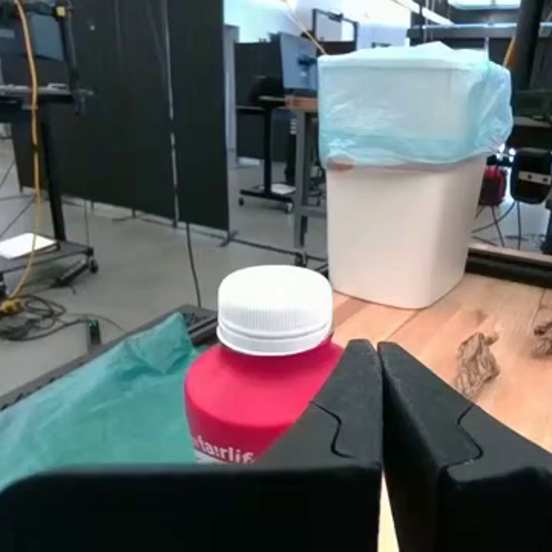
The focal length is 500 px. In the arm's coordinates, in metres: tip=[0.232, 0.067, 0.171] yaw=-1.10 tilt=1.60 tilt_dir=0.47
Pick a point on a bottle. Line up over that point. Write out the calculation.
Bottle: pixel (266, 368)
Going straight down, the gripper lands: below the picture
Offset right in the picture ≈ -0.033 m
Offset up in the picture ≈ 0.048 m
Picture right, in the arm's axes = (cos(yaw), sin(yaw)) = (cos(-1.10), sin(-1.10)) = (0.454, -0.891)
Picture up, in the arm's axes = (-sin(yaw), cos(yaw)) = (0.891, 0.454)
Move = offset right * picture right + offset up * picture up = -0.033 * (0.454, -0.891) + 0.048 * (0.891, 0.454) = (0.028, 0.051) m
Goal = tip + move = (0.232, 0.067) + (0.028, 0.051) = (0.260, 0.118) m
Distance to move = sqrt(0.028^2 + 0.051^2) = 0.058 m
Lined up already (within 0.02 m)? 0.058 >= 0.02, so no
